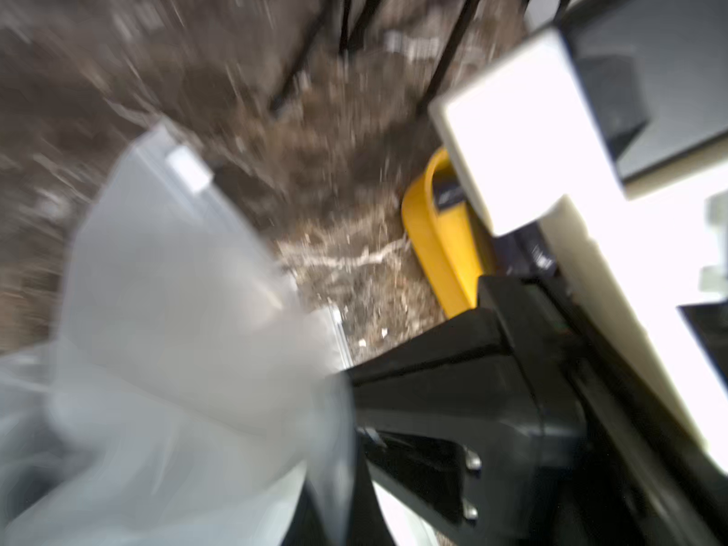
Now determine: pixel [373, 31] or pixel [672, 343], which is farther from the camera?
=> pixel [373, 31]
What's the depth to pixel [250, 217] in metres? Digits only.
=> 0.293
depth check: pixel [329, 442] vs pixel [406, 69], which is farther
=> pixel [406, 69]
Report the depth value at pixel [272, 37]. [metres] Digits only.
=> 0.331
how far apart pixel [406, 69] and pixel [250, 217]
[metres] Digits only.
=> 0.292
Find the depth of pixel [680, 385]. [metres] Digits only.
=> 0.071
Can you measure pixel [680, 385] to pixel [329, 442] in metres? Digits only.
=> 0.078
Based on this photo, what's the distance between pixel [672, 343] and pixel [272, 37] in metres? Digits only.
=> 0.407
